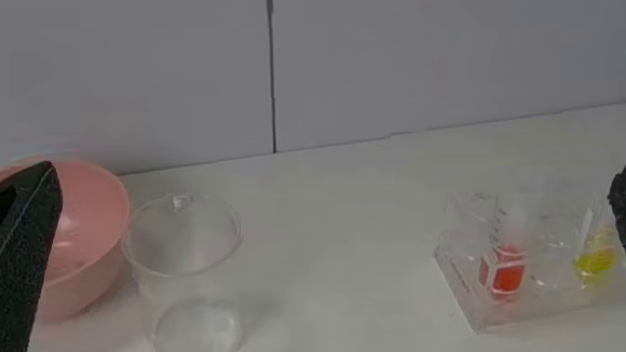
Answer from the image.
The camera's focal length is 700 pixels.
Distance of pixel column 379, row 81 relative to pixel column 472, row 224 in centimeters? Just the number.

20.0

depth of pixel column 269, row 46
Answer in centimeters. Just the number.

62.6

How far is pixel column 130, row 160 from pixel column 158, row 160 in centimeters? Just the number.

2.7

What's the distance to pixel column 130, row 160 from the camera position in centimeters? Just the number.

66.6

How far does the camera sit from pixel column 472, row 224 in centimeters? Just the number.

54.0

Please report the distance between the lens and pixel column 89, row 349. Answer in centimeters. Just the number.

50.5

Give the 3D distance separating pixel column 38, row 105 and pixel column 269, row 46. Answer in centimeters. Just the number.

21.0

